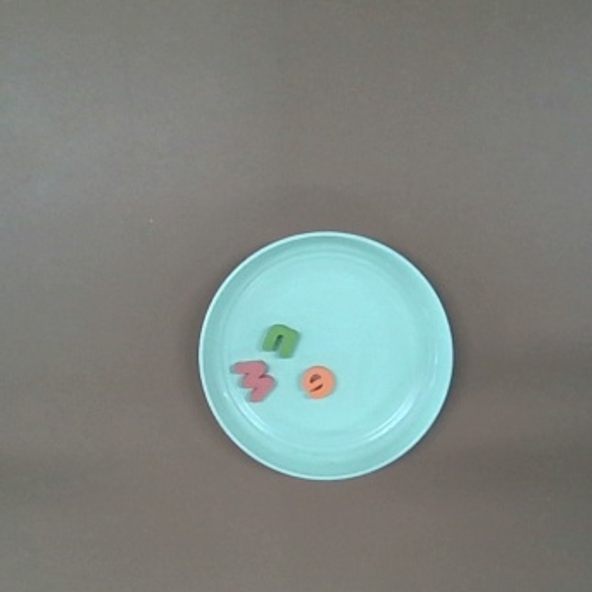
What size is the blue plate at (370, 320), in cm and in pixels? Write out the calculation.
True size ≈ 19.8 cm
Opposite edges: (199, 355), (451, 355)
Size in the image = 451 − 199 = 252 px
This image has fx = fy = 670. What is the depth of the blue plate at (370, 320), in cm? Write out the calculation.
Depth = focal length × true size ÷ size in the image = 670 × 19.8 ÷ 252 = 52.6 cm
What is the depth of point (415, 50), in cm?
49.3
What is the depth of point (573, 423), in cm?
55.0
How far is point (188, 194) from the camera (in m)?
0.524
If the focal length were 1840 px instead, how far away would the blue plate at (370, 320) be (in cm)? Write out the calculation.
Depth = focal length × true size ÷ size in the image = 1840 × 19.8 ÷ 252 = 144.6 cm
